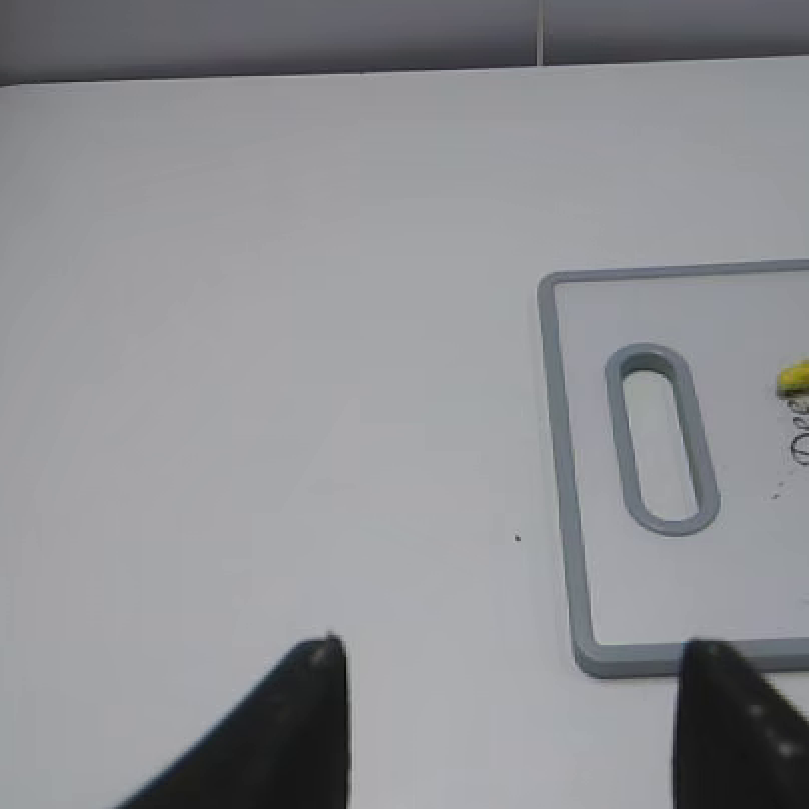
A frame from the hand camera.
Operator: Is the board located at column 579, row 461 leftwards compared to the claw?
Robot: No.
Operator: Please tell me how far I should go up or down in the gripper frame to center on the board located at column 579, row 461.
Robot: 3.2 in down.
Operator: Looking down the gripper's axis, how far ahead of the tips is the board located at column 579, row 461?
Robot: 11.8 in.
